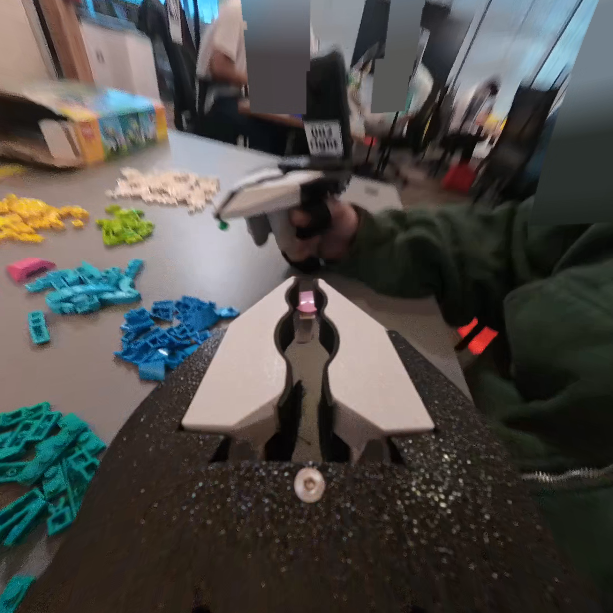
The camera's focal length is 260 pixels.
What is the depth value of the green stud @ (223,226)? Around 18 cm.
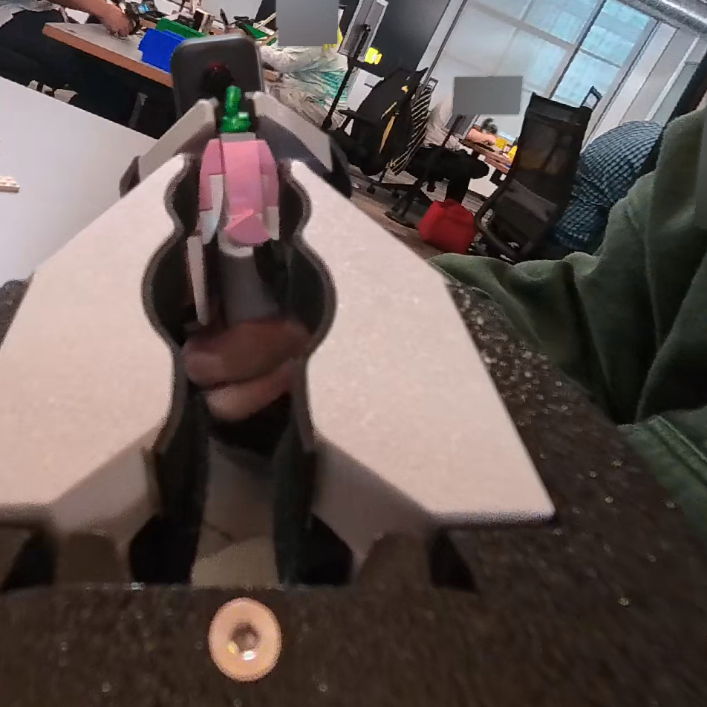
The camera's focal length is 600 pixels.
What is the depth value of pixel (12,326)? Around 8 cm.
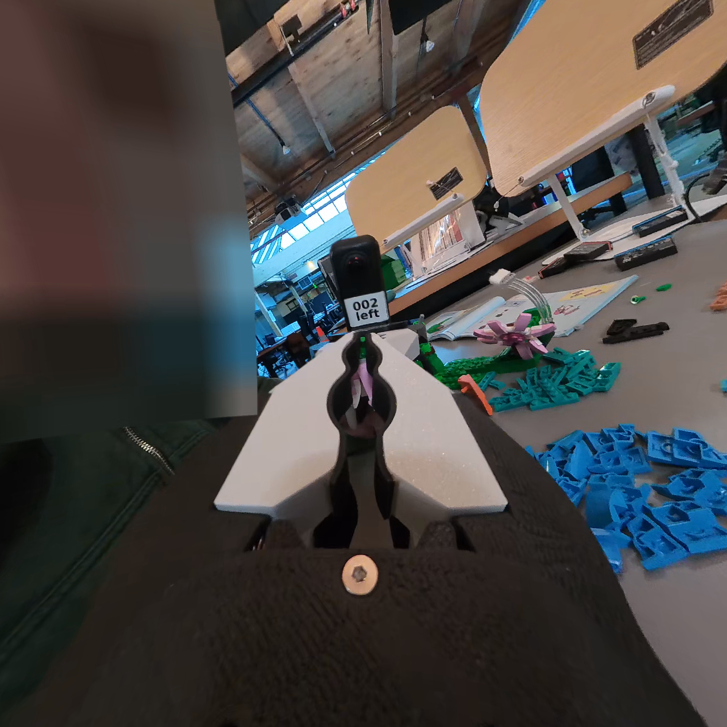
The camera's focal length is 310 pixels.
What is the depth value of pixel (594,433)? Around 18 cm.
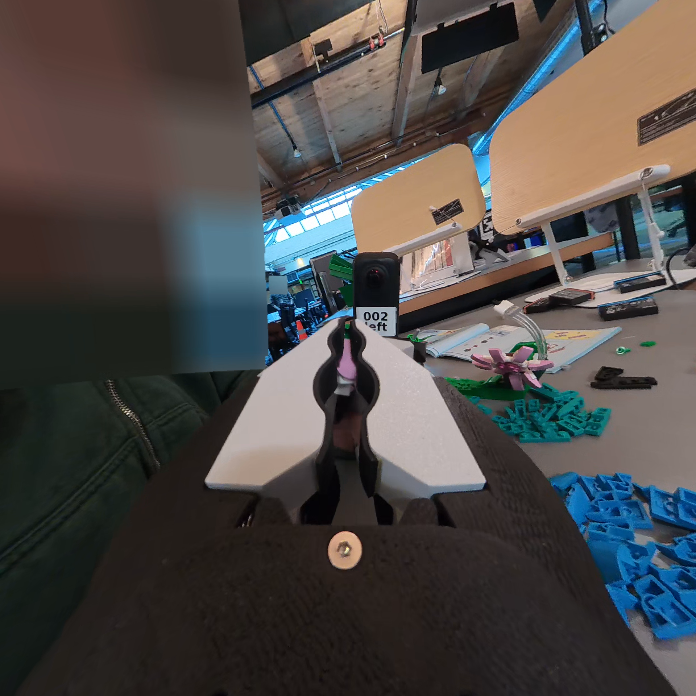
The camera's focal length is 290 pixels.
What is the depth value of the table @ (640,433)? Around 20 cm.
